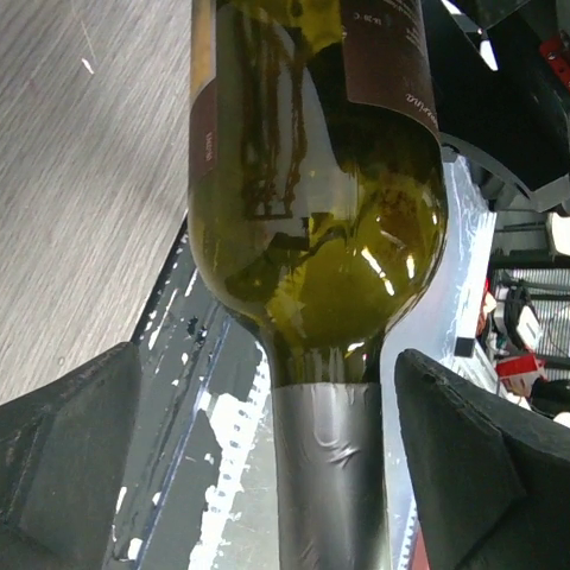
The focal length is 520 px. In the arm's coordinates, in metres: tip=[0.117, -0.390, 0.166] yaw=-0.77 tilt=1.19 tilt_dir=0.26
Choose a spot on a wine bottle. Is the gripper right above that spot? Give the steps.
Wine bottle: at (317, 190)
Spot straight below the gripper: (17, 334)
Error right in the picture: about -0.021 m (measured in the arm's xy plane; from this camera angle, the point appears right of the landing spot)
Error up in the picture: about 0.039 m
Picture right, in the arm's axes = (cos(yaw), sin(yaw)) = (cos(-0.77), sin(-0.77)) = (0.718, -0.696)
Picture up, in the arm's axes = (-sin(yaw), cos(yaw)) = (0.696, 0.718)
Move = error right * picture right + error up * picture up = -0.021 * (0.718, -0.696) + 0.039 * (0.696, 0.718) = (0.012, 0.043) m
Goal = tip + move = (0.117, -0.390) + (0.012, 0.043) = (0.129, -0.347) m
Distance to move = sqrt(0.012^2 + 0.043^2) = 0.045 m
Lined up (within 0.02 m)? 0.045 >= 0.02, so no
